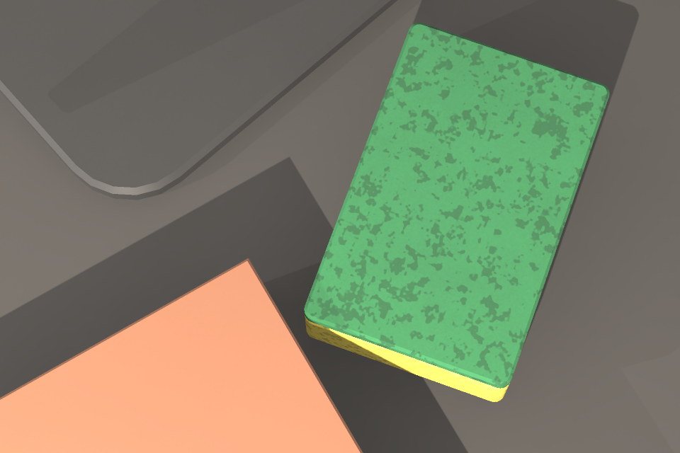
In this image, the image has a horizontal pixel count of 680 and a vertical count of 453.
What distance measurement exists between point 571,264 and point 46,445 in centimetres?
18.5

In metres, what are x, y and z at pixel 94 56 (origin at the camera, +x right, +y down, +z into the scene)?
(-0.084, -0.058, 0.651)

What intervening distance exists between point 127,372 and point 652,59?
0.700 ft

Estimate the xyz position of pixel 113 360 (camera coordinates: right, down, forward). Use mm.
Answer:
(-70, 42, 593)

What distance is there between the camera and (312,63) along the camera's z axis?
2.136 feet

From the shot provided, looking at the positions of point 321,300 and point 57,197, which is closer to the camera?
point 321,300

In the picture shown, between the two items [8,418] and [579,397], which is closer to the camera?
[8,418]

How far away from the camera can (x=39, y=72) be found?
0.649 m

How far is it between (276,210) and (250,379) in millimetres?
76

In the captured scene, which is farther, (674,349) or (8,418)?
(674,349)

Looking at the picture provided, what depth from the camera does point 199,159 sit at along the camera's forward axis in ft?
2.109

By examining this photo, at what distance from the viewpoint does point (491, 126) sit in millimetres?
620

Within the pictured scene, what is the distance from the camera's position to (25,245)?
0.644 meters

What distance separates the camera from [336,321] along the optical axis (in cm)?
60.4

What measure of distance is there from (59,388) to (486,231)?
0.471 ft

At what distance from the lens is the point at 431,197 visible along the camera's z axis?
61.4 centimetres

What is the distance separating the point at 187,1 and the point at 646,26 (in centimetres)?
15.9

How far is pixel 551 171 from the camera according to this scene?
0.616 metres

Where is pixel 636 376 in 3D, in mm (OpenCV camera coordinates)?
(98, 50, 631)

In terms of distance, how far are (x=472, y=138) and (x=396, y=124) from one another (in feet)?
0.082

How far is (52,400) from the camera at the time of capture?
590 mm
